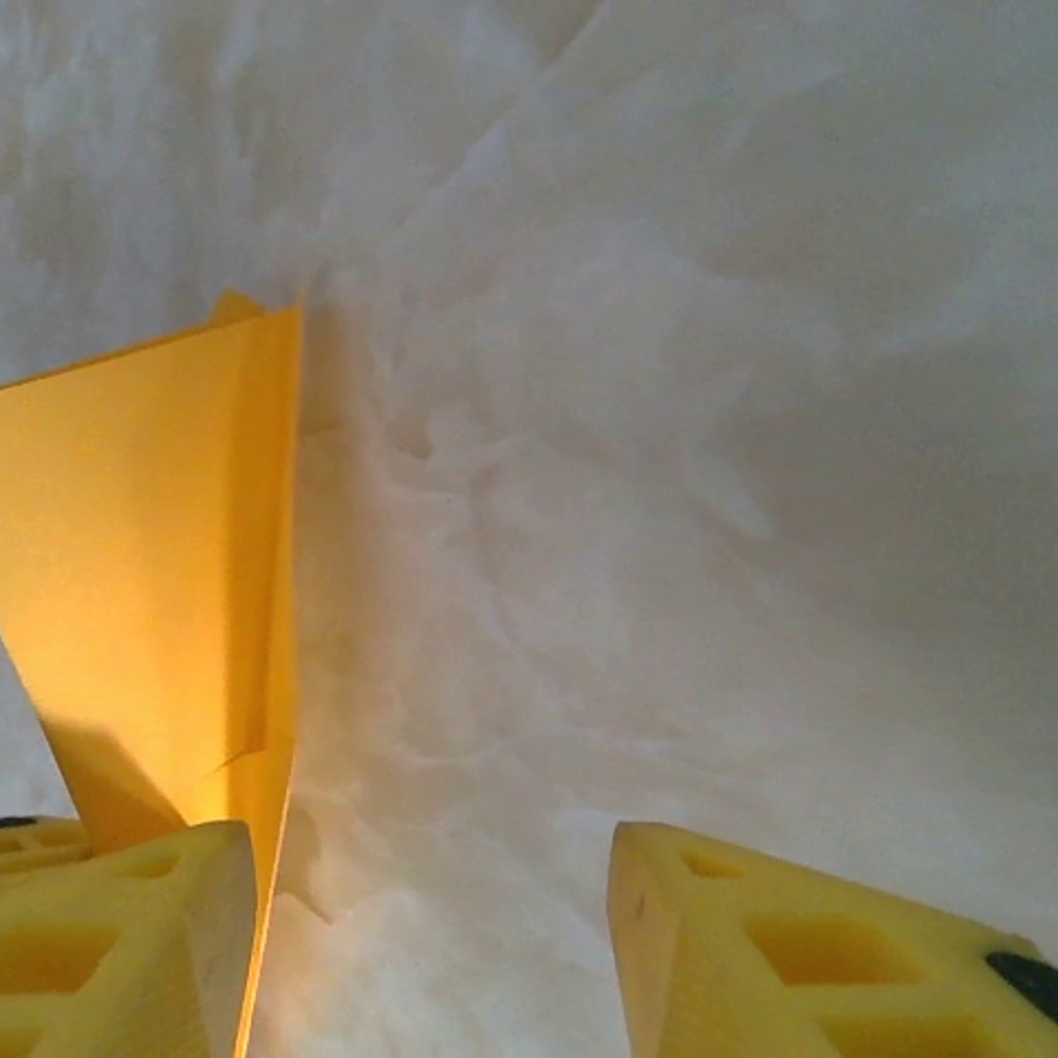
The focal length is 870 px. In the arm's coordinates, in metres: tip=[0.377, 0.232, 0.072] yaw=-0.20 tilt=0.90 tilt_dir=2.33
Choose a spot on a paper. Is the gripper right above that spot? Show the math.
Paper: at (159, 743)
Spot straight below the gripper: (706, 765)
Gap right in the picture ≈ -0.099 m
Gap up in the picture ≈ -0.005 m (as if seen from straight overhead; perspective puts the point's pixel above the landing spot)
Picture right, in the arm's axes = (cos(yaw), sin(yaw)) = (cos(-0.20), sin(-0.20)) = (0.980, -0.199)
Picture up, in the arm's axes = (-sin(yaw), cos(yaw)) = (0.199, 0.980)
Move = gap right * picture right + gap up * picture up = -0.099 * (0.980, -0.199) + (-0.005) * (0.199, 0.980) = (-0.098, 0.015) m
New position = tip + move = (0.377, 0.232) + (-0.098, 0.015) = (0.279, 0.247) m
Distance to move = sqrt((-0.098)^2 + 0.015^2) = 0.099 m
Lined up (within 0.02 m)? 0.099 >= 0.02, so no
